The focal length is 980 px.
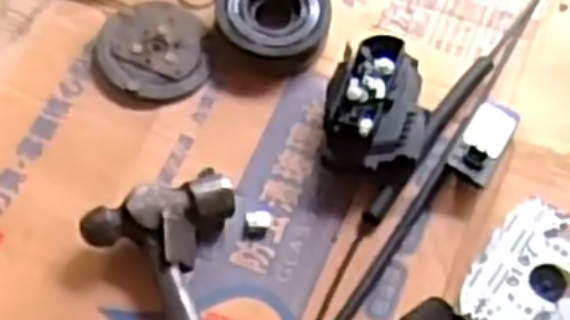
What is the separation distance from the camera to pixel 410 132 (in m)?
0.811

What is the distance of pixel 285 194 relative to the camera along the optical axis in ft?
2.723

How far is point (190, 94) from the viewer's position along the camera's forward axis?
2.866 feet

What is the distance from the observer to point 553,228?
78.1 cm

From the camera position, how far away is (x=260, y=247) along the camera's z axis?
805 millimetres

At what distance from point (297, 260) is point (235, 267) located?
51mm

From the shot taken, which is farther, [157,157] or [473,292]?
[157,157]

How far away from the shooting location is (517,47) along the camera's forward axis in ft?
2.979

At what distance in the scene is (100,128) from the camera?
0.856 meters

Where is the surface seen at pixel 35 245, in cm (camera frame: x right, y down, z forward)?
(-20.1, 7.0, 80.0)

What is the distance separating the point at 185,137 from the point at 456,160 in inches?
9.24

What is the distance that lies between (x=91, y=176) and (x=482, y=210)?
1.083ft

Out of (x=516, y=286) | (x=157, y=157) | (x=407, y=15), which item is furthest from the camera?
(x=407, y=15)

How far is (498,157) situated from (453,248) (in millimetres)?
91

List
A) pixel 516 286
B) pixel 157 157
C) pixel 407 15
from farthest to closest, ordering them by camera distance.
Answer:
pixel 407 15, pixel 157 157, pixel 516 286

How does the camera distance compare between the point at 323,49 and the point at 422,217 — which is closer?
the point at 422,217

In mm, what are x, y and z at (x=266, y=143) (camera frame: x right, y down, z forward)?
(-16, -15, 861)

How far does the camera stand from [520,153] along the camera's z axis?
84.6cm

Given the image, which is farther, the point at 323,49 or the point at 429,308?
the point at 323,49

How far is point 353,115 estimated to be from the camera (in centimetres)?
80.7

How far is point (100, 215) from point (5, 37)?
0.762ft

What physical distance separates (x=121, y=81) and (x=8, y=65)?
0.103 meters

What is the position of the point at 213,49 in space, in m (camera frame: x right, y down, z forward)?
(-0.064, -0.100, 0.893)
